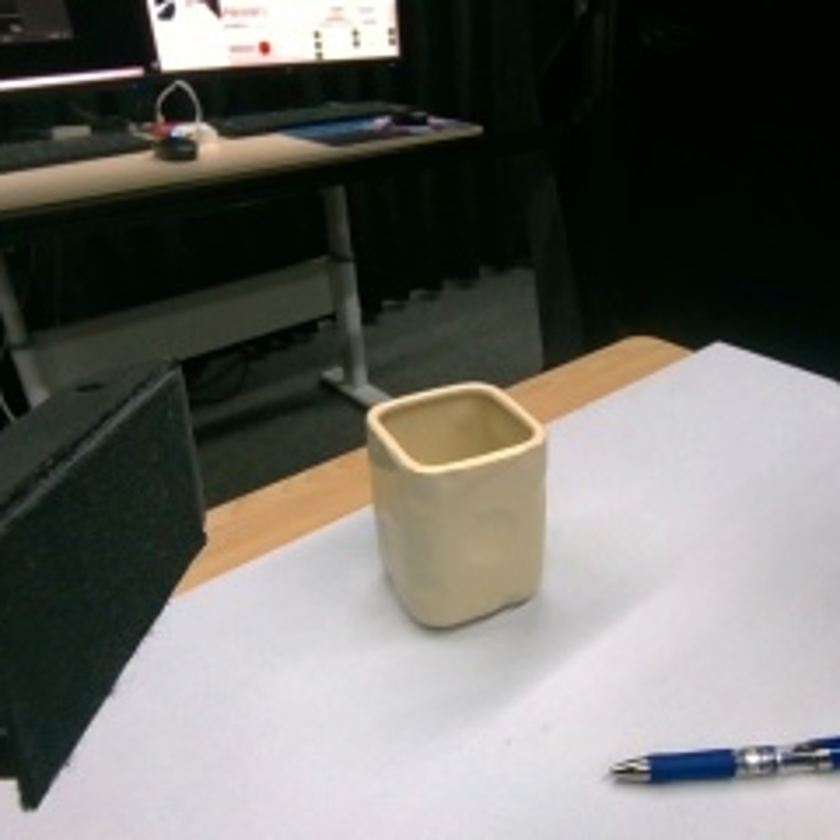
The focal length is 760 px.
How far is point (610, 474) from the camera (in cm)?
55.6
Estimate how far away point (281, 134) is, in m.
1.465
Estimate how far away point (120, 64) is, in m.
1.446
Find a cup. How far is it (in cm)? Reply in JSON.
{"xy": [456, 498], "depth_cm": 37.1}
